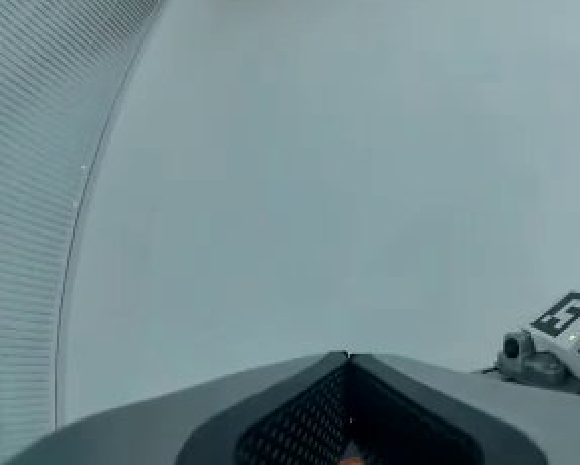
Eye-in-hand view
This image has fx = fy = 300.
Estimate depth: point (205,280). Roughly is fine.
Answer: 973 mm.
Estimate depth: point (312,282). Roughly is fine.
Answer: 807 mm.
What is the depth value of point (112,282)? Roughly is fine.
Answer: 967 mm.
Distance, point (435,197) to point (312,282)? Roughly is fine.
Answer: 392 mm.
How much distance separates the camera from point (120,31)? Roughly is fine.
Answer: 901 mm.
Which one is more in the foreground, point (435,197) or point (134,314)?
Answer: Point (435,197).
Find the depth of point (374,150). Roughly is fine.
Answer: 809 mm.
